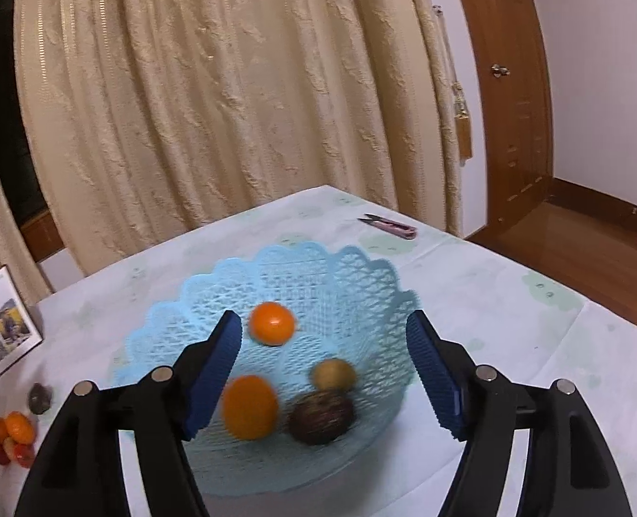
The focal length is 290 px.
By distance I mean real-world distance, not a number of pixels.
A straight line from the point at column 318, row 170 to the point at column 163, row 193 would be 42 cm long.
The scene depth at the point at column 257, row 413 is 15 cm.
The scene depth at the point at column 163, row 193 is 66 cm.
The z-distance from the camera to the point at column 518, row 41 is 104 cm.
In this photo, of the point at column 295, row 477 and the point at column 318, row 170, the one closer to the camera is the point at column 295, row 477.
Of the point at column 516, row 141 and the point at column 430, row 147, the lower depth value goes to the point at column 430, row 147.
